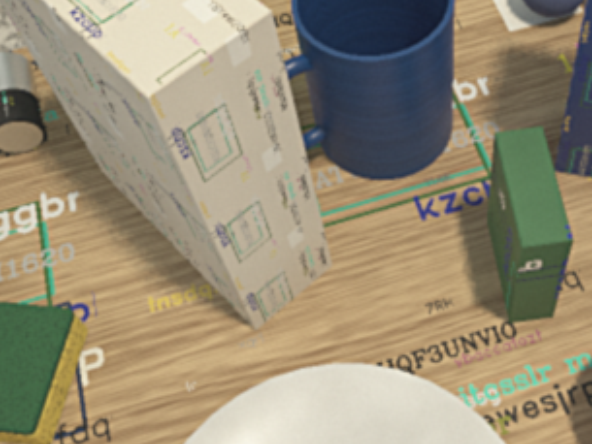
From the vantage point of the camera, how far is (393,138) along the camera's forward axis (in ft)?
1.653

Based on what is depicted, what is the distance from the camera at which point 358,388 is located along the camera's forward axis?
0.459 meters

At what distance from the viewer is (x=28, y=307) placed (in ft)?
1.641

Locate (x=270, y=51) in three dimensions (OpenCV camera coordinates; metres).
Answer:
(-0.010, -0.069, 0.352)

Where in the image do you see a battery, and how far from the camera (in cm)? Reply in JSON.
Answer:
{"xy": [12, 103], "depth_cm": 57.4}

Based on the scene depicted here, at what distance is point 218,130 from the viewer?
362 mm

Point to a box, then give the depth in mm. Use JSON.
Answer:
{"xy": [526, 223], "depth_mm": 408}

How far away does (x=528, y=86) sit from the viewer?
56.3 cm

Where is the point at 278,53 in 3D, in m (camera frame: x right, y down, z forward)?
(-0.007, -0.069, 0.356)

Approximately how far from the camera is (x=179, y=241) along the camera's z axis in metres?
0.507

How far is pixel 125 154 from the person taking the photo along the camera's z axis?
45.1cm

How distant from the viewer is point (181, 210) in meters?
0.429
